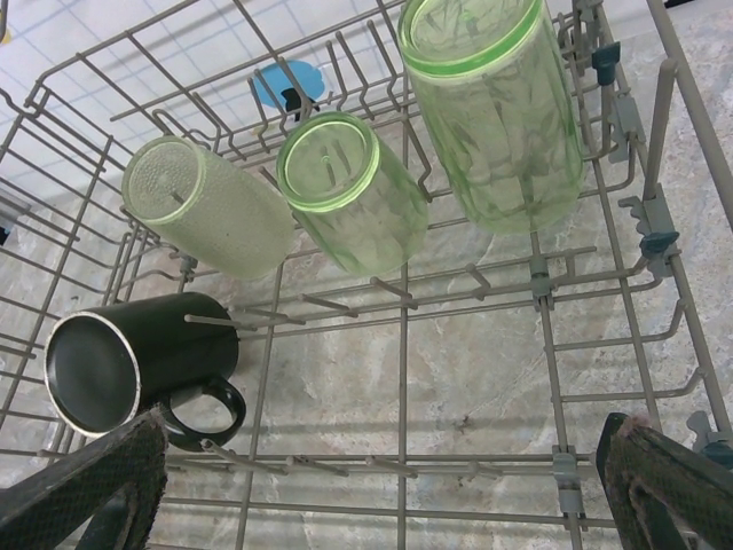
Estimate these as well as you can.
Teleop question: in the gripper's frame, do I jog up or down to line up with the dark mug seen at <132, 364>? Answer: down
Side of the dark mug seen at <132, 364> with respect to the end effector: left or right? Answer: left
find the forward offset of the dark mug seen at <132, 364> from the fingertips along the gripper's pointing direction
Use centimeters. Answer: ~14.2cm
